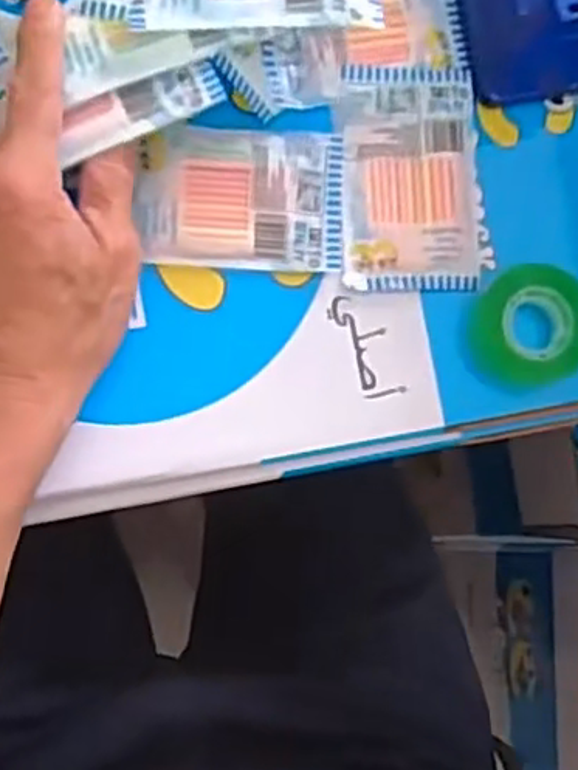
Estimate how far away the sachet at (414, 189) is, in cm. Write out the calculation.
Opposite edges: (420, 88), (420, 291)
Actual span ~ 9.5 cm
Apparent span = 291 - 88 = 203 px
Focal length ~ 900 px
Depth = focal length * actual span / apparent span = 900 * 9.5 / 203 = 42.1 cm
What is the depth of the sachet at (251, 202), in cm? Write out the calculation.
Opposite edges: (135, 201), (341, 201)
Actual span ~ 9.4 cm
Apparent span = 341 - 135 = 206 px
Depth = focal length * actual span / apparent span = 900 * 9.4 / 206 = 41.1 cm
